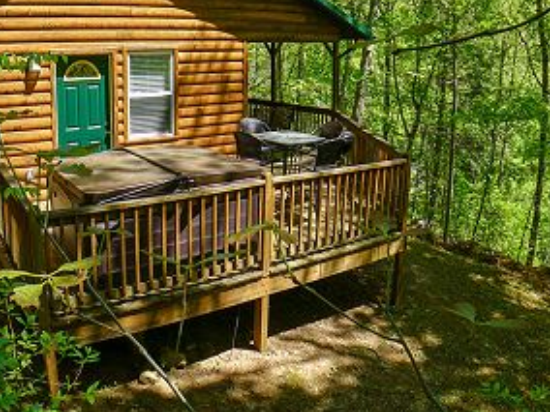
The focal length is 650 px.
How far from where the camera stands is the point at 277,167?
10.4 meters

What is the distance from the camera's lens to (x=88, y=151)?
226 centimetres

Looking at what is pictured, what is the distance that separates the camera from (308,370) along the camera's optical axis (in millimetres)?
7767

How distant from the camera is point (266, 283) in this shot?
7.66 meters

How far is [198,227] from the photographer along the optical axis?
283 inches

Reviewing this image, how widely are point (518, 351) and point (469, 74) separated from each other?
12.0 meters

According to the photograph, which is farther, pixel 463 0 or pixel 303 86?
pixel 303 86

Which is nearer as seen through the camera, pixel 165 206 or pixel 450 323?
pixel 165 206

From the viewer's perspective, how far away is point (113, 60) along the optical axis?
9866 mm

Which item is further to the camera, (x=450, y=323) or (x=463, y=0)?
(x=463, y=0)

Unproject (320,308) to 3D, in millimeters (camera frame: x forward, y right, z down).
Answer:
(9208, 593, 1352)

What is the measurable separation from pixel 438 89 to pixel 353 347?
13.5 meters

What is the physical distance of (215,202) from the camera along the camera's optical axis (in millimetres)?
6828

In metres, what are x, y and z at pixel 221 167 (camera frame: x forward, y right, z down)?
(7.64, -0.63, -0.47)

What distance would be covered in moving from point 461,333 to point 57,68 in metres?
6.82

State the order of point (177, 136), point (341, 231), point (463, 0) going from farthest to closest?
point (463, 0), point (177, 136), point (341, 231)

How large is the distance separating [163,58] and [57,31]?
189cm

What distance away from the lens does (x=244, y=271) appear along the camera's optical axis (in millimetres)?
7580

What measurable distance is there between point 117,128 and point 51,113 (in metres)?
1.08

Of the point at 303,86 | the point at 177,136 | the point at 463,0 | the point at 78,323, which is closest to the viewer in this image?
the point at 78,323

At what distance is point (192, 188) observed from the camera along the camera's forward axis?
7117 mm

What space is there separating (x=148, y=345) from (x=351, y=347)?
8.14 feet

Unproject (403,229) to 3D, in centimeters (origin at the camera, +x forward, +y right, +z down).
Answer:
(883, 167, 27)
